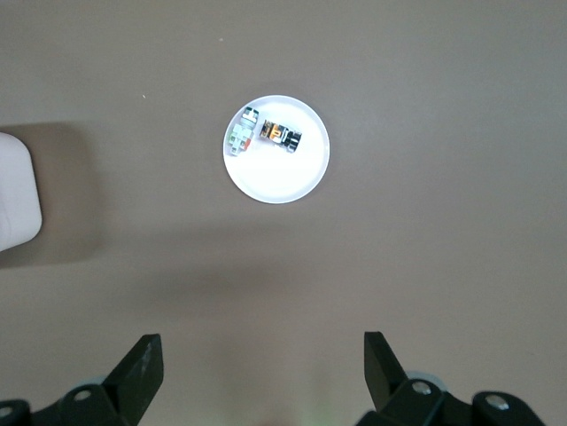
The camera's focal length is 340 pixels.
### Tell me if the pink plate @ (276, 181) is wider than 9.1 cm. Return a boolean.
true

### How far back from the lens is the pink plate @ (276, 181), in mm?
615 mm

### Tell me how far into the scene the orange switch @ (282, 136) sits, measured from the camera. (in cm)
57.3 cm

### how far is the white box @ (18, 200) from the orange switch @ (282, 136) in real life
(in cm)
45.3 cm

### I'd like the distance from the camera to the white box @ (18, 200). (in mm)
566 mm

